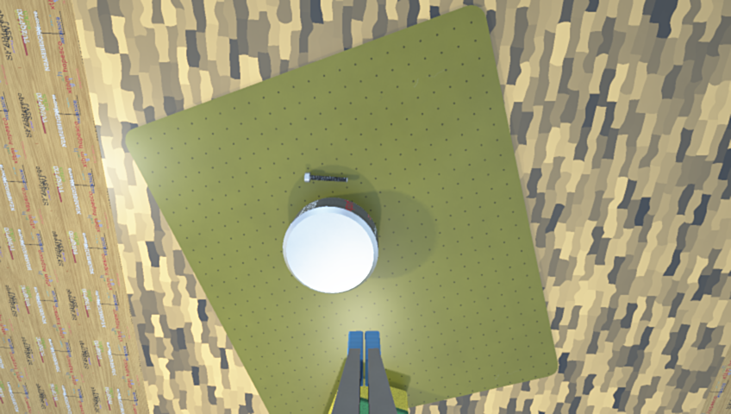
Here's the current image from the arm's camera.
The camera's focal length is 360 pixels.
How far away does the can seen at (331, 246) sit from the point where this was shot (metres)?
approx. 0.315 m

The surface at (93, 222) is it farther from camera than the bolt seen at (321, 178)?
yes

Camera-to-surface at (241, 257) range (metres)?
approx. 0.361 m

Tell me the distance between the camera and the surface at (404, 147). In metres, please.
approx. 0.321 m

